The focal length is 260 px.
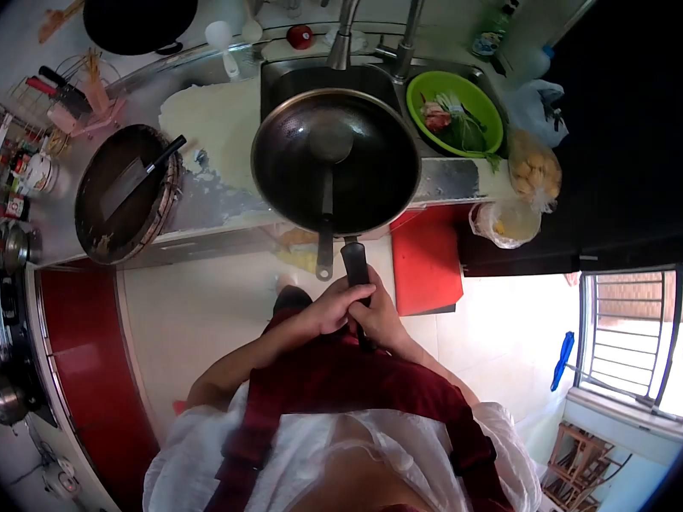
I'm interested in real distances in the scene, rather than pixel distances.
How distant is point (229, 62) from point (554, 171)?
36.30 inches

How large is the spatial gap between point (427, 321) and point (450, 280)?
0.256m

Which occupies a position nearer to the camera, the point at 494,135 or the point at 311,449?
the point at 311,449

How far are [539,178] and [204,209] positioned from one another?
31.99 inches

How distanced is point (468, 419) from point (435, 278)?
1.170m

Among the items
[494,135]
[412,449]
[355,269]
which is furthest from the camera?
[494,135]

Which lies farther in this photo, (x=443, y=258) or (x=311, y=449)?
(x=443, y=258)

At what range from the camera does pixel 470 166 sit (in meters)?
0.583

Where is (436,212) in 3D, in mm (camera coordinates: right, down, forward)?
(514, -232, 1351)

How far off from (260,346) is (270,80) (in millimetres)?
667

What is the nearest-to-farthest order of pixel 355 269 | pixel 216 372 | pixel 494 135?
pixel 216 372
pixel 355 269
pixel 494 135

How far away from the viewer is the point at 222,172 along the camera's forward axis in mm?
547

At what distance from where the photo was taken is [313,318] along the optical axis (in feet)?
1.258

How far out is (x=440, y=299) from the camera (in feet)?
4.306

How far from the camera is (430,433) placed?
0.193 meters

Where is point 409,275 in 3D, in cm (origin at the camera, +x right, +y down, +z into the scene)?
(34.2, 9.8, 129.2)

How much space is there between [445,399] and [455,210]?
4.431ft

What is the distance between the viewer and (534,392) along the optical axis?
4.386 ft

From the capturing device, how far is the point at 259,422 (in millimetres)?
190

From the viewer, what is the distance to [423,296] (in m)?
1.293

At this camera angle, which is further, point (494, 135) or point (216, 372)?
point (494, 135)

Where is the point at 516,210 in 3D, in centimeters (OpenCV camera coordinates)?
(56.5, -14.1, 70.1)

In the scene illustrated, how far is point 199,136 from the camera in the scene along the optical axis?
544mm
